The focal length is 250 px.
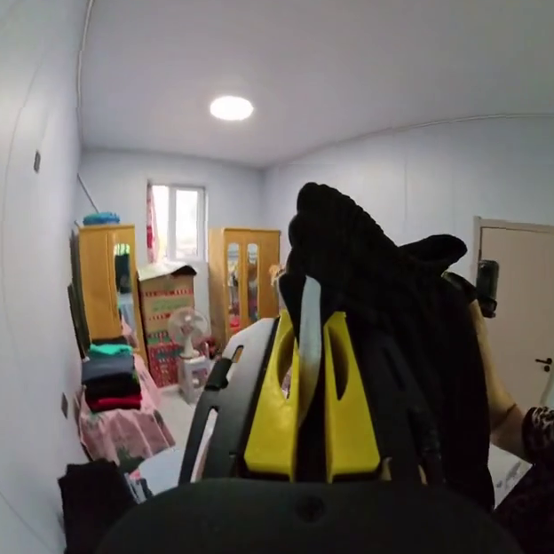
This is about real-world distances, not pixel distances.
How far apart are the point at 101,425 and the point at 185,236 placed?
3.37 metres

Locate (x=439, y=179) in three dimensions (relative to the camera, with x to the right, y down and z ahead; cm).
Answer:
(174.5, -115.2, 234.2)

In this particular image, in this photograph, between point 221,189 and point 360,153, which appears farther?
point 221,189

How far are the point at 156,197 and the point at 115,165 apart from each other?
886 millimetres

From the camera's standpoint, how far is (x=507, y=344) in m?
1.80

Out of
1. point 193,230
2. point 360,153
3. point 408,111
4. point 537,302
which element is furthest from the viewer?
point 193,230

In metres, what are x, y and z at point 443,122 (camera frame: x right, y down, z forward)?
(1.804, -1.874, 2.205)

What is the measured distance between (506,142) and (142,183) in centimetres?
483.3

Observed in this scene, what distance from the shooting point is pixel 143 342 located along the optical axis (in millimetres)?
3146

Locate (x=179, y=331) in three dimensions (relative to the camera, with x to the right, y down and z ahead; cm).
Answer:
(-122.1, 64.2, 297.6)

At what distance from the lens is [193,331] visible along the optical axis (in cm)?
303.0

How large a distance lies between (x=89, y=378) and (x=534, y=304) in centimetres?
391.7

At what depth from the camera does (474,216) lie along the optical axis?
206.7 cm

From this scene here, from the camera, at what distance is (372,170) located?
3.02 m

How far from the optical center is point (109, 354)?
5.998 feet

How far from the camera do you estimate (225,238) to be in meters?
3.82

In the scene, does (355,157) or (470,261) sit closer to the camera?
(470,261)

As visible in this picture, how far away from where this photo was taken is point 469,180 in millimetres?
2074

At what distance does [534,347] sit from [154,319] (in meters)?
4.46

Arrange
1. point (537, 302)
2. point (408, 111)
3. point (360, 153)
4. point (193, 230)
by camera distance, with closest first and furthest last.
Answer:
1. point (537, 302)
2. point (408, 111)
3. point (360, 153)
4. point (193, 230)

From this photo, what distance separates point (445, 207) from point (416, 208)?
34.3 cm

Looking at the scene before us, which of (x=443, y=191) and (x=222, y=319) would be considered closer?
(x=443, y=191)

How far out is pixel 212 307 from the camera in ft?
14.08
